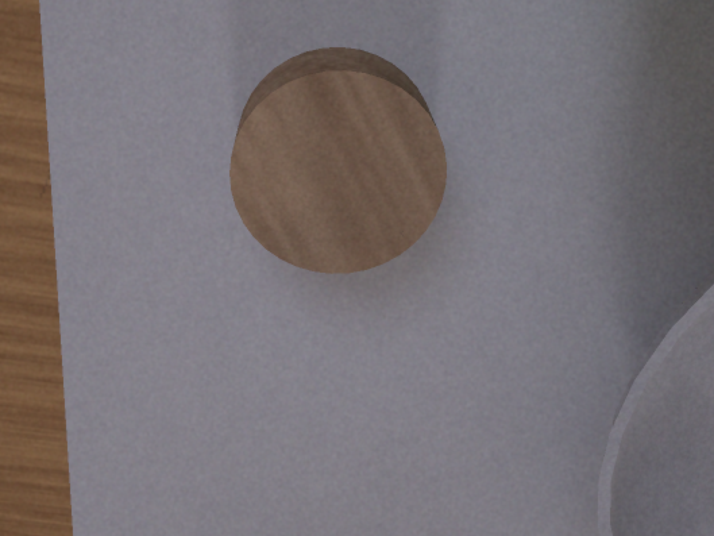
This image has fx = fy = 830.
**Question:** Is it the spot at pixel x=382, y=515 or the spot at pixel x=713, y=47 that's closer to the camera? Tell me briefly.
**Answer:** the spot at pixel x=713, y=47

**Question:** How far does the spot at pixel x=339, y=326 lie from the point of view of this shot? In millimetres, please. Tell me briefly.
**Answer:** 226 millimeters, roughly.

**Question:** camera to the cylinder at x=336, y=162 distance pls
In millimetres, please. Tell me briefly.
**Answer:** Approximately 181 millimeters.

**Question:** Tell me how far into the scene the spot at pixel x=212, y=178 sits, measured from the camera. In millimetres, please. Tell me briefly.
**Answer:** 204 millimeters.

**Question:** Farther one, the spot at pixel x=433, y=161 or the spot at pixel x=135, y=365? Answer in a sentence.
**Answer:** The spot at pixel x=135, y=365 is more distant.

